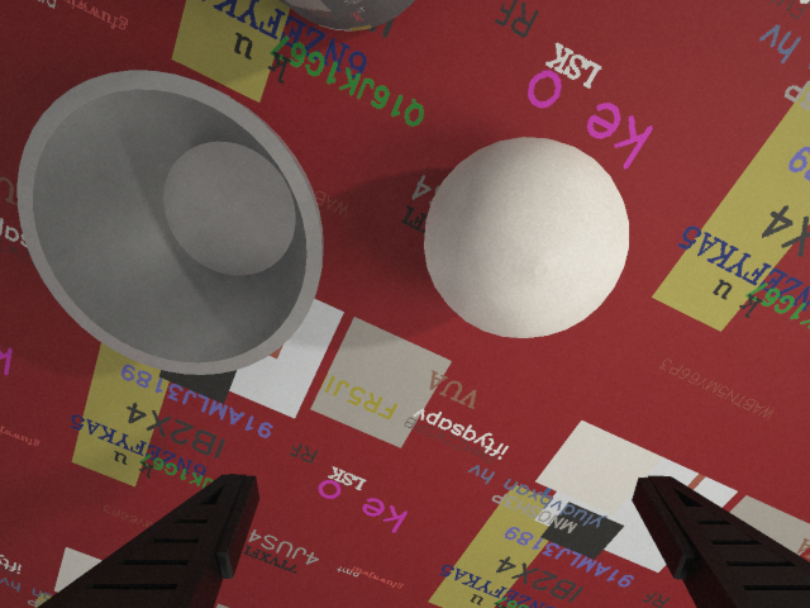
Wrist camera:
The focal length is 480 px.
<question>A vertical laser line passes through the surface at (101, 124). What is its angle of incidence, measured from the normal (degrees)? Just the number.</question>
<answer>74</answer>
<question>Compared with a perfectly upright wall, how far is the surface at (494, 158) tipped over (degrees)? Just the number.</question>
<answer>22</answer>
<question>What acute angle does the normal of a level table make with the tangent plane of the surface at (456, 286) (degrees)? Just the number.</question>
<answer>41</answer>
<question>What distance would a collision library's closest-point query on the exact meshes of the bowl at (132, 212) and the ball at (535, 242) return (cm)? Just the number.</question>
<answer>3.4</answer>
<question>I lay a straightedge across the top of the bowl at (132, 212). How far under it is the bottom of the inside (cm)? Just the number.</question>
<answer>4.7</answer>
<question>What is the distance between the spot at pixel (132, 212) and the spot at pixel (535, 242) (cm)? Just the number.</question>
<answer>15.2</answer>
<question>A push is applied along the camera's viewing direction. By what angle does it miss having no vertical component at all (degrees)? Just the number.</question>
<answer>68</answer>
